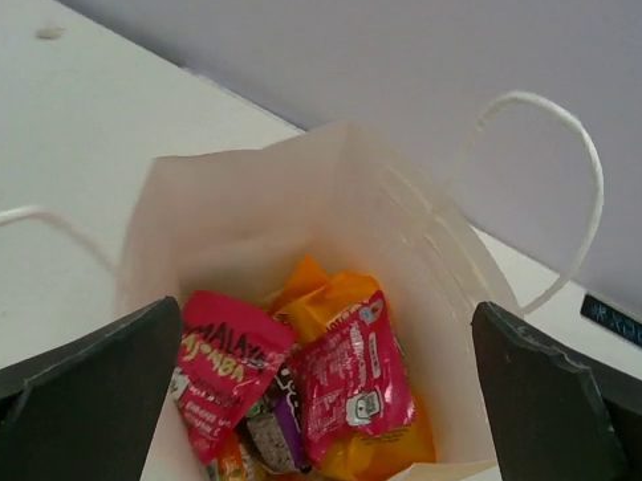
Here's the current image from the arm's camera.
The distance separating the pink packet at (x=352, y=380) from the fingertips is 199 mm.
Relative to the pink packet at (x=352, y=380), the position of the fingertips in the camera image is higher.
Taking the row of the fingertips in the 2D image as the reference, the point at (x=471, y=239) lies above it.
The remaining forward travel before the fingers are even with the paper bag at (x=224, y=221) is 142 mm.
